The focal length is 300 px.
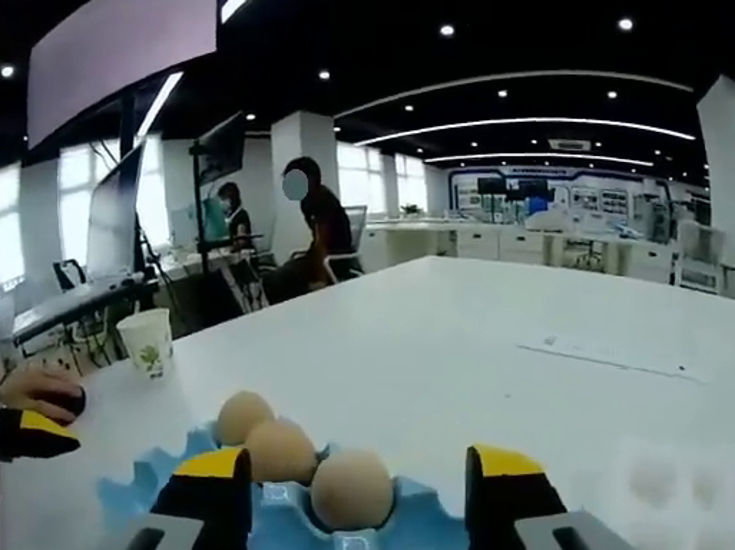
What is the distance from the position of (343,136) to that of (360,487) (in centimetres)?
617.9

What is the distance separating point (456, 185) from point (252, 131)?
3970 mm

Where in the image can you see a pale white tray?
[697,507]

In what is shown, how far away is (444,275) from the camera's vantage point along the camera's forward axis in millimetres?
744

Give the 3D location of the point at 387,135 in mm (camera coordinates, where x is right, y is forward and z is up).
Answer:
(402, 5464, 2733)

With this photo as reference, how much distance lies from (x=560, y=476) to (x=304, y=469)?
16.6cm

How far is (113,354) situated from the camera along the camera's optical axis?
5.281 feet

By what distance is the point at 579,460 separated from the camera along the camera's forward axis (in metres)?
0.145

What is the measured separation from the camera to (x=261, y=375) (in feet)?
1.024

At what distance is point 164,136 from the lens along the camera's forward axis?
3643 mm

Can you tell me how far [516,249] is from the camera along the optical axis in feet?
7.646

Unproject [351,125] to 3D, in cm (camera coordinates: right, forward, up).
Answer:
(-26.7, 515.9, 280.2)

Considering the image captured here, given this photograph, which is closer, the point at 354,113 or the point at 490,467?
the point at 490,467

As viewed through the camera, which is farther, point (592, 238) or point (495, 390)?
point (592, 238)

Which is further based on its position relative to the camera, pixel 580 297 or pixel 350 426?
pixel 580 297

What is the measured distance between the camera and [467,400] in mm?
244

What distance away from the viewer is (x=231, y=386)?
28.9 cm

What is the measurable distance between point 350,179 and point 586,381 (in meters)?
5.833
